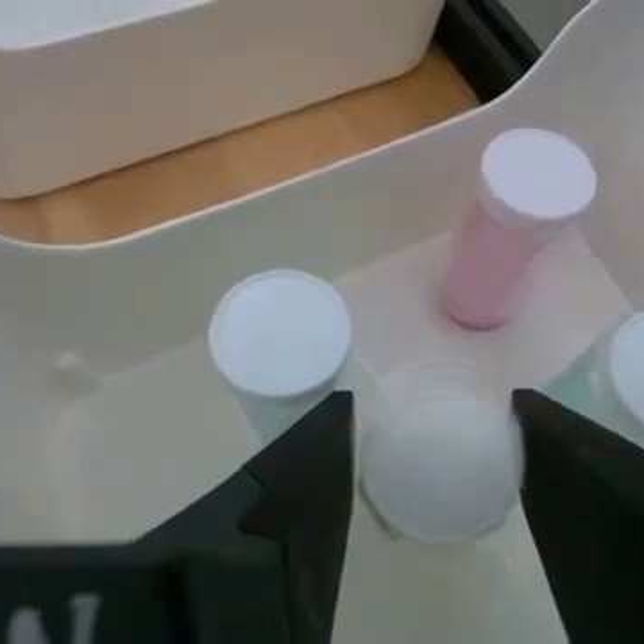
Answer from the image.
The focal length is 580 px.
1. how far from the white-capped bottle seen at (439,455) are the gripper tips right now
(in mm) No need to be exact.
15 mm
